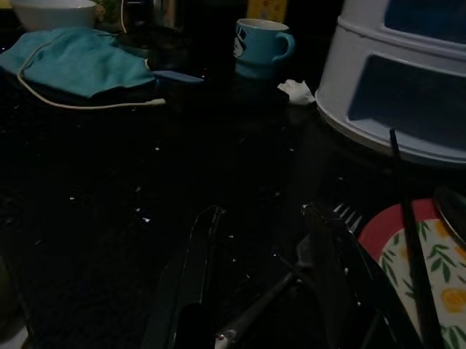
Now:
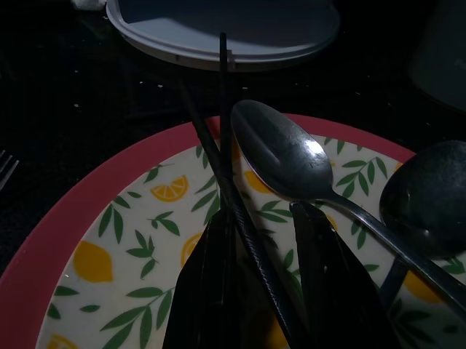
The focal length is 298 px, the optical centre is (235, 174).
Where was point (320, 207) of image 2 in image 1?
out of view
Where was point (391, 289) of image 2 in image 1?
out of view
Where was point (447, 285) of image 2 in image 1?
out of view
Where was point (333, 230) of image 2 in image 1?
on the gripper
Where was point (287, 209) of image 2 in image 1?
out of view
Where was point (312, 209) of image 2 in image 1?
on the gripper
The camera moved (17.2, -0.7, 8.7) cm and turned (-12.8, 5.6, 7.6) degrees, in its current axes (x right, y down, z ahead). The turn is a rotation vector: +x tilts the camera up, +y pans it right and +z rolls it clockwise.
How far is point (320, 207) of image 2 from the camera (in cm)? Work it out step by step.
In image 1: out of view, so can't triangulate
Depth ≈ 13.3 cm
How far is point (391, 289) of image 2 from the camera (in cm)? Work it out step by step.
In image 1: out of view, so can't triangulate
Depth ≈ 10.6 cm
